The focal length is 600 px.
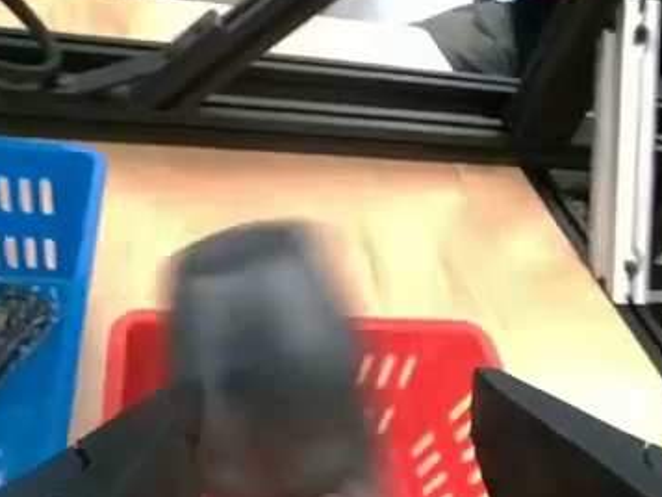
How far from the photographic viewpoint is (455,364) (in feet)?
0.589

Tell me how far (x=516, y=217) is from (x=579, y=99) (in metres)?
0.077

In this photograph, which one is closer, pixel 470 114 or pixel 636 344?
pixel 636 344

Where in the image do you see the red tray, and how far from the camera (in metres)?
(434, 431), 0.192 metres

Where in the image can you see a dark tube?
(260, 375)

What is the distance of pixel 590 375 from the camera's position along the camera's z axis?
267 millimetres

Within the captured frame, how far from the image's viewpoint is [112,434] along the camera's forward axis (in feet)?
0.245

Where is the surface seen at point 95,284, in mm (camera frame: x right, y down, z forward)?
(-95, 15, 235)

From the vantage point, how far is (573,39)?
12.84 inches

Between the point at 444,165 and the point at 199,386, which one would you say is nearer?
the point at 199,386

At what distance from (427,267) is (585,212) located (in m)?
0.122

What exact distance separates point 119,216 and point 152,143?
5.7cm

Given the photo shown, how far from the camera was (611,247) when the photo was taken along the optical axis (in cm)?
32.1

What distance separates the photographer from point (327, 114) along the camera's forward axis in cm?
33.3

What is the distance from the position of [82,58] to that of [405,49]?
0.768 ft

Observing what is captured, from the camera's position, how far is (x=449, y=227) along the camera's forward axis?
32.0cm

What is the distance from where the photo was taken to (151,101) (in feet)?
0.949

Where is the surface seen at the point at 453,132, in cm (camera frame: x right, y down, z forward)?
(6.9, -6.5, 35.3)

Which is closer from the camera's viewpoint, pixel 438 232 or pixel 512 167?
pixel 438 232
